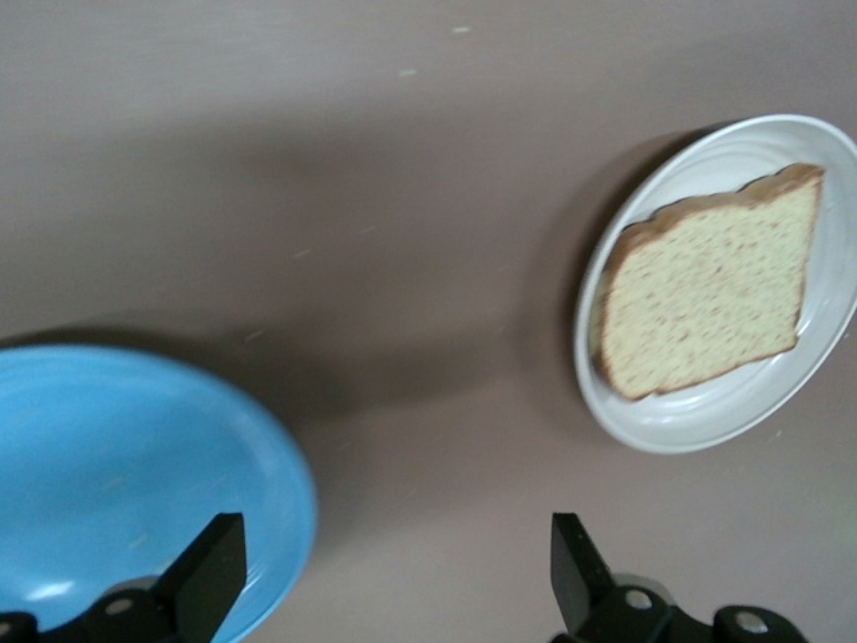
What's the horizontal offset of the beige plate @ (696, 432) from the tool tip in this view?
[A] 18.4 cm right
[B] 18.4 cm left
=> A
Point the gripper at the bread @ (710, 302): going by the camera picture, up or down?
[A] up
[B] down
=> A
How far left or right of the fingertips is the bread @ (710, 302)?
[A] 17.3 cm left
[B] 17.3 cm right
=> B
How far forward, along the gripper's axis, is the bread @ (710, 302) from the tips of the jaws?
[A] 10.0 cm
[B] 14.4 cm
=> B
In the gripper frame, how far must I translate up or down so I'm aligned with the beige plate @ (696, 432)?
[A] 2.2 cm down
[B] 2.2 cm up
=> A
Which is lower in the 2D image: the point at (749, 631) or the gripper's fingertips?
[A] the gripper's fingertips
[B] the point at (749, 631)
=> B
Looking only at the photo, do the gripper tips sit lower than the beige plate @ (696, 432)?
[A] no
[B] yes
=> B
